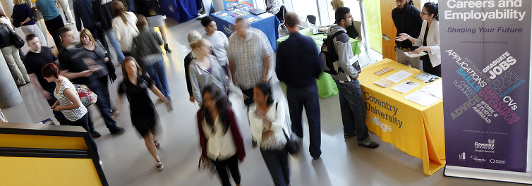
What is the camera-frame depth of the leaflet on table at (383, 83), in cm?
468.4
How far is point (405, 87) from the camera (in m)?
4.527
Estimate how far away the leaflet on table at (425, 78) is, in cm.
464.1
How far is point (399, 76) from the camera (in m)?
4.789
